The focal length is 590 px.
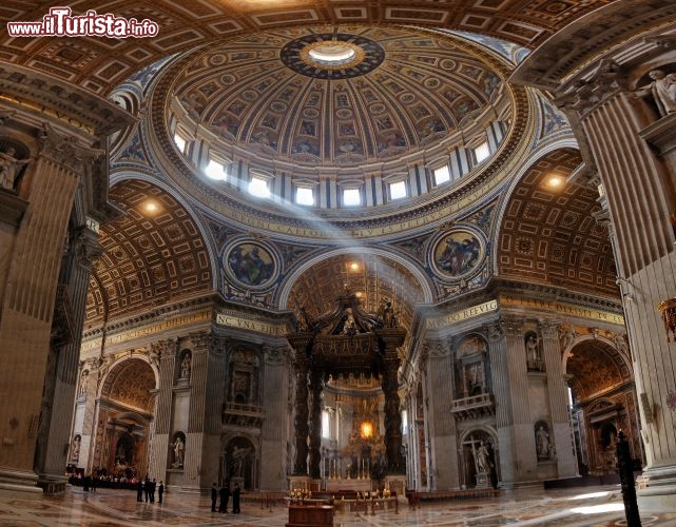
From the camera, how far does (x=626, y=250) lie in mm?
10414

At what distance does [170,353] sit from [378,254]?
11.0m

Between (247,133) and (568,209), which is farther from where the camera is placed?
(247,133)

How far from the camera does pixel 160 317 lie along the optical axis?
28000 millimetres

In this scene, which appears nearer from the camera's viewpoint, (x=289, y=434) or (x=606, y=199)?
(x=606, y=199)

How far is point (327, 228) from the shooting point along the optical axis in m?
30.5

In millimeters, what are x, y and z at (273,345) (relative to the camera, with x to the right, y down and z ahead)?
(-3084, 3919, 28406)

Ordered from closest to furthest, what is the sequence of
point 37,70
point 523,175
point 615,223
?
1. point 615,223
2. point 37,70
3. point 523,175

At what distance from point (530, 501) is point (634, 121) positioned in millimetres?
11485

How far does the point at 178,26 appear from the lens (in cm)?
1284

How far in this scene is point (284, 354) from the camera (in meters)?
28.6

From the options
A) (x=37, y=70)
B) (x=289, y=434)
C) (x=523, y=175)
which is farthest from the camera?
(x=289, y=434)

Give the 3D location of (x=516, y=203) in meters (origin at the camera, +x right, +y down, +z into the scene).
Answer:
(7.53, -2.52, 25.05)

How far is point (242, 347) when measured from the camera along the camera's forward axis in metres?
27.7

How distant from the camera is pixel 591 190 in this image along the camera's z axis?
23.5 m

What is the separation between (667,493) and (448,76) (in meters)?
22.2

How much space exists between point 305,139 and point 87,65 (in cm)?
1923

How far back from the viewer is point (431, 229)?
2855 cm

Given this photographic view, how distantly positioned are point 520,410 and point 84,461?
19448 mm

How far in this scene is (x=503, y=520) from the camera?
10789mm

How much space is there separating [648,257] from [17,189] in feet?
40.7

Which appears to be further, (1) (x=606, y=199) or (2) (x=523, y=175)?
(2) (x=523, y=175)

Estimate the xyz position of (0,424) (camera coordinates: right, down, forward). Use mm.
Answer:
(-6110, 2912, 10727)
